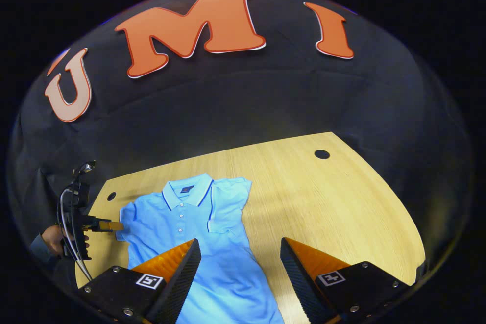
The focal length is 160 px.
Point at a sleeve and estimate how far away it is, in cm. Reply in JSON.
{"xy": [229, 191], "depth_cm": 40.9}
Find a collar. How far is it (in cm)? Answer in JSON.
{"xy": [201, 182], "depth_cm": 45.6}
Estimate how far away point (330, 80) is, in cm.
34.0
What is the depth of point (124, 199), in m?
0.483
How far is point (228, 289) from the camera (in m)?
0.218
